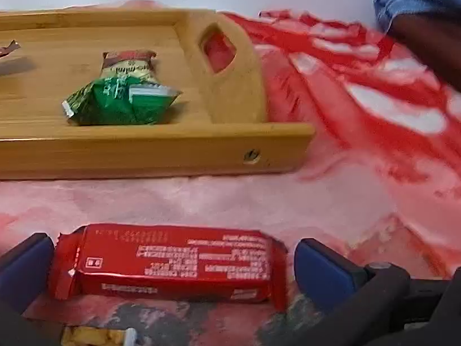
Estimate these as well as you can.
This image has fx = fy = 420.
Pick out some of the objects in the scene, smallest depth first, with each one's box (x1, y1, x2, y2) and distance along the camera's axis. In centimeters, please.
- red snack bag: [49, 224, 287, 311]; 14.6 cm
- green snack bag: [62, 76, 180, 125]; 21.6 cm

